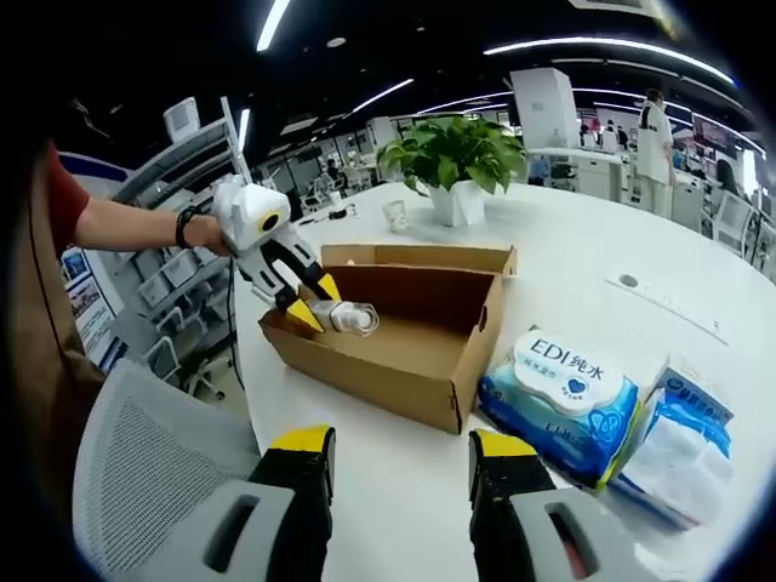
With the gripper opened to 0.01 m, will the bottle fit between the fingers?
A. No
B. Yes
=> A
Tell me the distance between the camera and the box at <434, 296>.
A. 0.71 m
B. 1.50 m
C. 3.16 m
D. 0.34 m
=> D
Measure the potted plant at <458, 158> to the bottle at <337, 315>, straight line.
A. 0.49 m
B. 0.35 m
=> A
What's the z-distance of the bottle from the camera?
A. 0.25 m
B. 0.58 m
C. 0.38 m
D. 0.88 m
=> A
